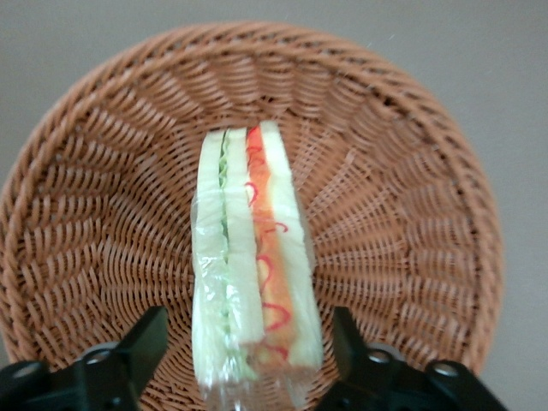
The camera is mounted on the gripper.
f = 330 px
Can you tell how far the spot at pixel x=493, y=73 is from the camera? 232 millimeters
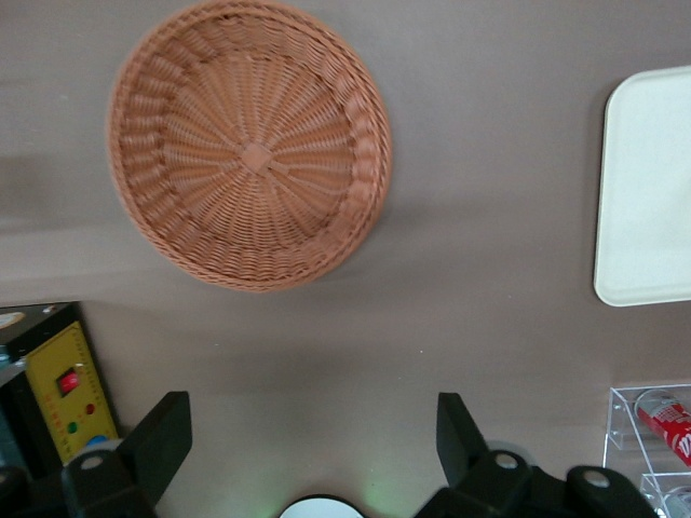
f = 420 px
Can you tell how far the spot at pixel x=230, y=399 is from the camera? 592 millimeters
